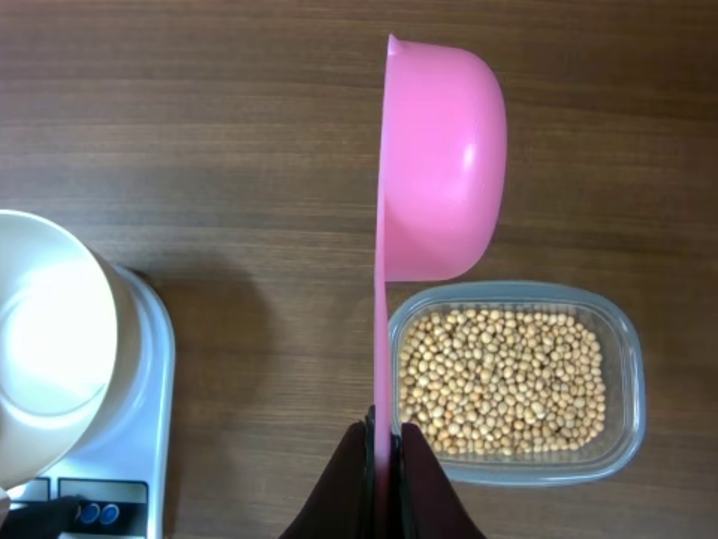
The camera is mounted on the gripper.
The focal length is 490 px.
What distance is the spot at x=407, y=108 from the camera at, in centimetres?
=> 11.2 centimetres
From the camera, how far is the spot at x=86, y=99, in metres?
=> 0.440 metres
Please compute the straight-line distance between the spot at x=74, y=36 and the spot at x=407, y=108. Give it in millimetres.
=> 471 millimetres
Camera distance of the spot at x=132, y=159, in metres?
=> 0.425 metres
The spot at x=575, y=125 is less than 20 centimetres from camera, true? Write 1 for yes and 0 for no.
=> 0
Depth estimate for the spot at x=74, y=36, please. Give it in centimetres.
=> 45.5 centimetres
